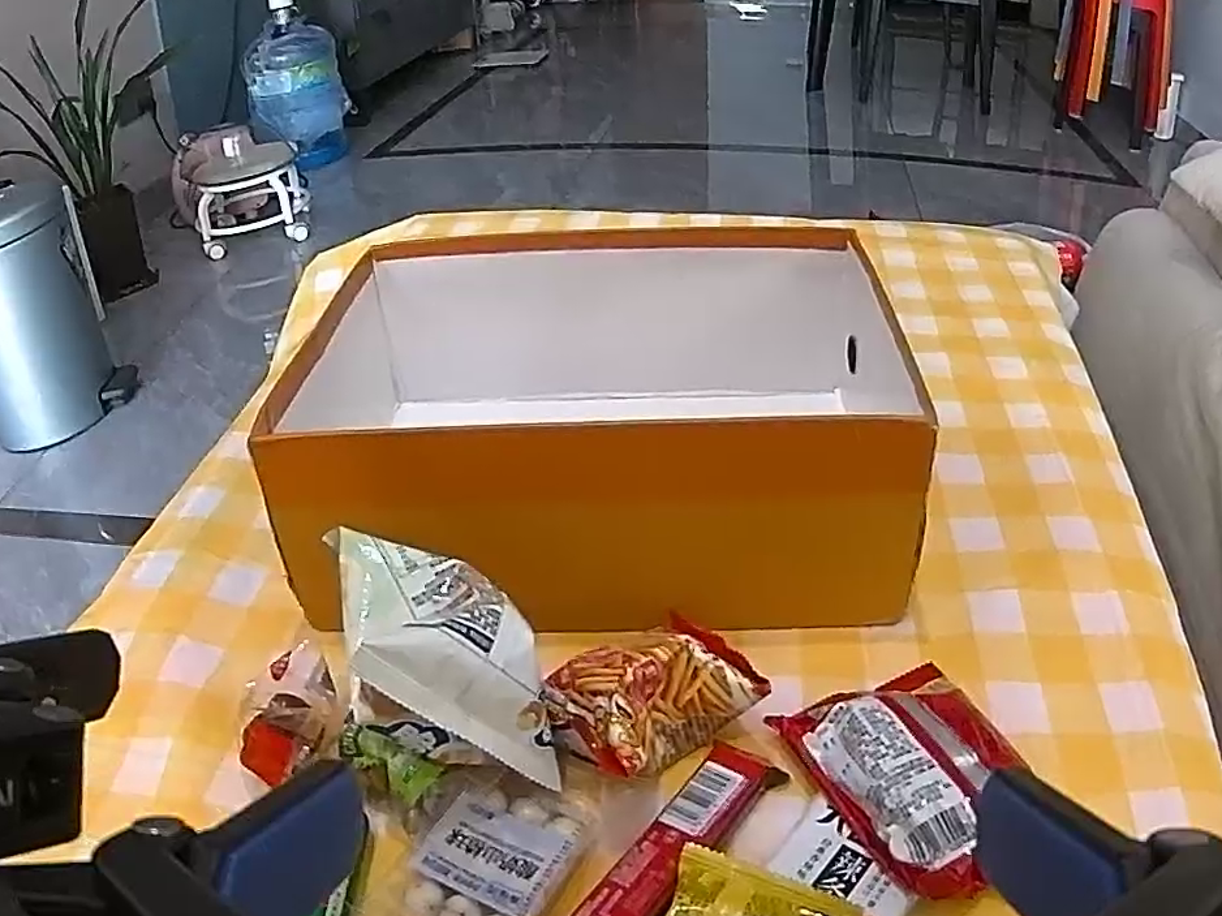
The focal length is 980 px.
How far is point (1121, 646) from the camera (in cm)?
44.1
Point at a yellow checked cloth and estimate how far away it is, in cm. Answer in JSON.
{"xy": [1038, 596], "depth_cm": 47.0}
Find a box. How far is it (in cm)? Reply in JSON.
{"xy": [640, 425], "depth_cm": 38.7}
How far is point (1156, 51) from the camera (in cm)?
233.0
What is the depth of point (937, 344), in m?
0.675
